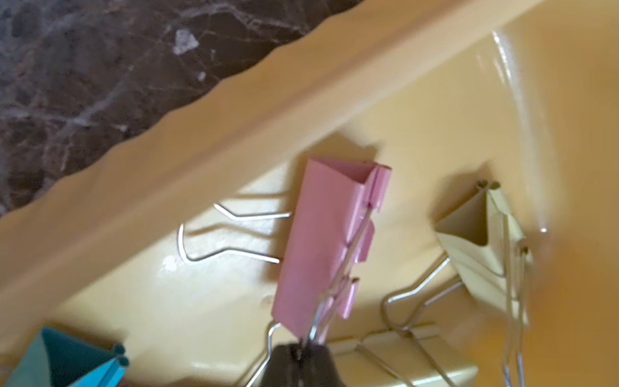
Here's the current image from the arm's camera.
I'm wondering how far the spot at pixel (x=204, y=245) is from the pink binder clip at (x=324, y=245). 0.037 meters.
What's the depth of the spot at pixel (x=24, y=351) in this frame? 0.131 meters.
How far is the spot at pixel (x=284, y=50) away from the spot at pixel (x=548, y=331)? 0.148 meters.
Let me know the depth of the pink binder clip at (x=324, y=245). 0.122 meters.
How far off is the spot at pixel (x=410, y=286) from whoever took this picture? 0.169 meters.
Distance from camera: which is greater, the spot at pixel (x=513, y=294) or the spot at pixel (x=284, y=50)? The spot at pixel (x=513, y=294).
